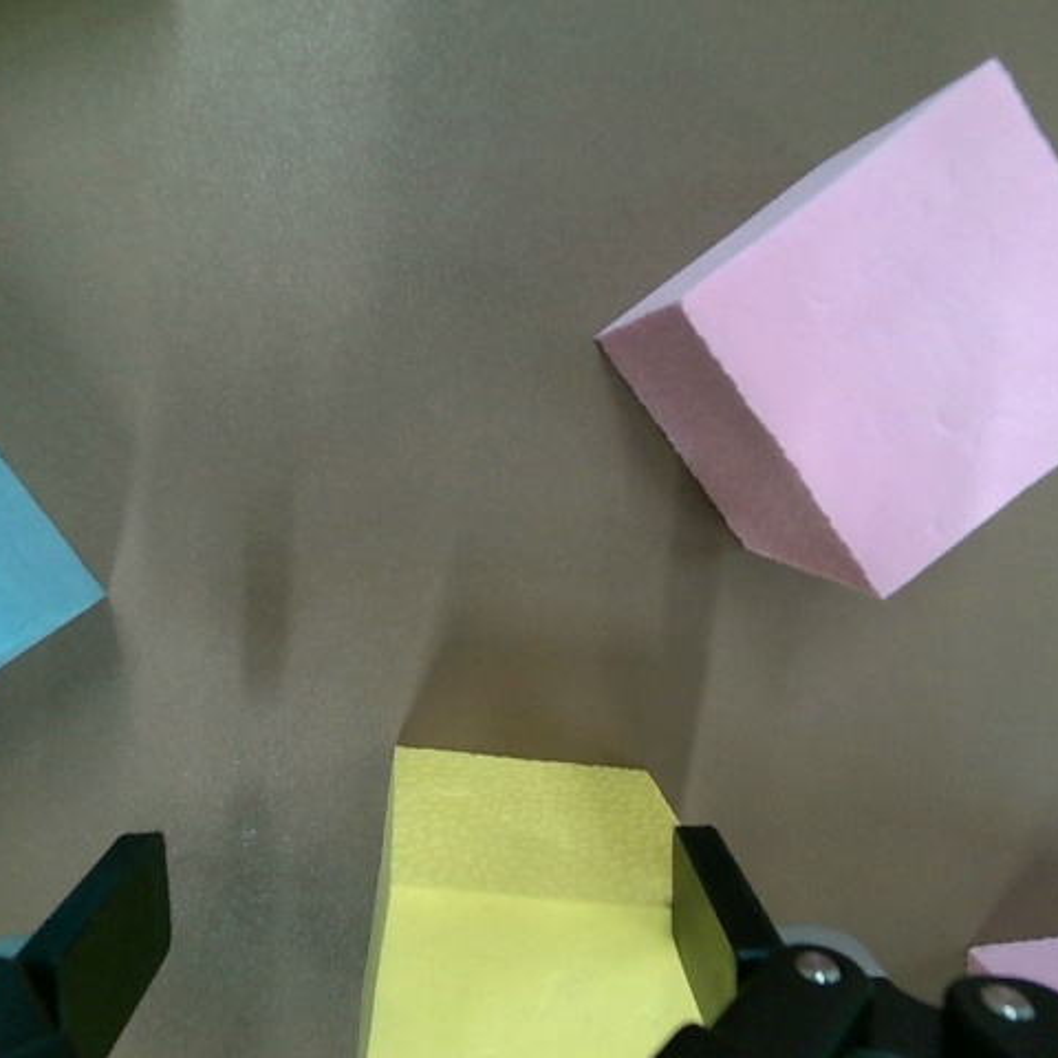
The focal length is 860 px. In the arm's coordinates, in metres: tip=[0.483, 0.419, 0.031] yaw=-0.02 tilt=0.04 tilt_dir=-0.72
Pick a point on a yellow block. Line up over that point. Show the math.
Yellow block: pixel (525, 904)
Spot straight below the gripper: (418, 842)
Offset right in the image ≈ 0.018 m
Offset up in the image ≈ 0.003 m
Image right, in the arm's axes = (cos(yaw), sin(yaw)) = (cos(-0.02), sin(-0.02)) = (1.000, -0.020)
Image up, in the arm's axes = (-sin(yaw), cos(yaw)) = (0.020, 1.000)
Move = offset right × image right + offset up × image up = 0.018 × (1.000, -0.020) + 0.003 × (0.020, 1.000) = (0.018, 0.003) m
New position = tip + move = (0.483, 0.419) + (0.018, 0.003) = (0.501, 0.422) m
Length of the move = √(0.018² + 0.003²) = 0.018 m
Lined up to begin with (within 0.02 m)? 0.018 < 0.02, so yes
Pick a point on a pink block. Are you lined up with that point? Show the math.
Pink block: pixel (900, 353)
Spot straight below the gripper: (418, 842)
Offset right in the image ≈ 0.077 m
Offset up in the image ≈ 0.091 m
Image right, in the arm's axes = (cos(yaw), sin(yaw)) = (cos(-0.02), sin(-0.02)) = (1.000, -0.020)
Image up, in the arm's axes = (-sin(yaw), cos(yaw)) = (0.020, 1.000)
Move = offset right × image right + offset up × image up = 0.077 × (1.000, -0.020) + 0.091 × (0.020, 1.000) = (0.079, 0.089) m
New position = tip + move = (0.483, 0.419) + (0.079, 0.089) = (0.562, 0.508) m
Length of the move = √(0.079² + 0.089²) = 0.119 m
Lined up (within 0.02 m)? 0.119 ≥ 0.02, so no
